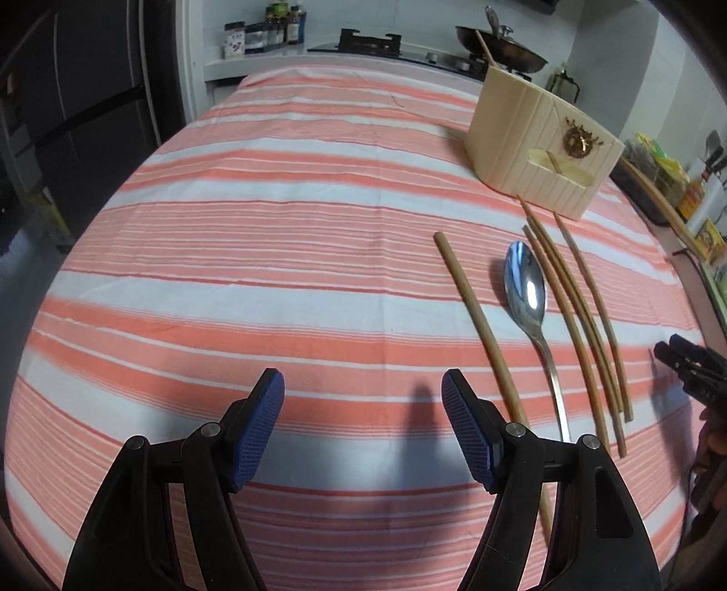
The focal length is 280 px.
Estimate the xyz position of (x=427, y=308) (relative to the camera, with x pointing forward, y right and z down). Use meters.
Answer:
(0.162, 0.039, 0.004)

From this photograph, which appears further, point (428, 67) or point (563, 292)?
point (428, 67)

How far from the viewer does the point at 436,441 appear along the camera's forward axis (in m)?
0.12

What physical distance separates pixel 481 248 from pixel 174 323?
21.7cm

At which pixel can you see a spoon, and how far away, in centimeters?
(527, 286), 16.0 centimeters

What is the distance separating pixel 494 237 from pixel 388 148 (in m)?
0.15

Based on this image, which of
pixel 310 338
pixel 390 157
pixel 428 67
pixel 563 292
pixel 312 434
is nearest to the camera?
pixel 312 434

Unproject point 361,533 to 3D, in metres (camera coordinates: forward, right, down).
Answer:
(0.090, 0.000, 0.100)

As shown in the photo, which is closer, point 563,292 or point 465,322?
point 465,322

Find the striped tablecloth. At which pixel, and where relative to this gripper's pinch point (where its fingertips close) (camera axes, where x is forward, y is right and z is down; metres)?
(272, 254), offset (0.040, -0.056, -0.064)

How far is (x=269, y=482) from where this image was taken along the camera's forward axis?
0.326 feet

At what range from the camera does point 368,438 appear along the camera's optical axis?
0.383ft

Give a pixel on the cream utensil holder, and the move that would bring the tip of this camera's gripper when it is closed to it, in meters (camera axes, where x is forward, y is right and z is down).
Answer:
[536,145], offset (0.072, 0.171, -0.186)

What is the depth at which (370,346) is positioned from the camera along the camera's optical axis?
0.14m

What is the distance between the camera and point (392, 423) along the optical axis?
0.400 ft

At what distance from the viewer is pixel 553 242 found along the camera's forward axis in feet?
0.70

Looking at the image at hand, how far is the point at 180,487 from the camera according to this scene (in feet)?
0.29

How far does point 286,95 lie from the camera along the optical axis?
1.213 ft

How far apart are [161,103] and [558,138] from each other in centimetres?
81.3
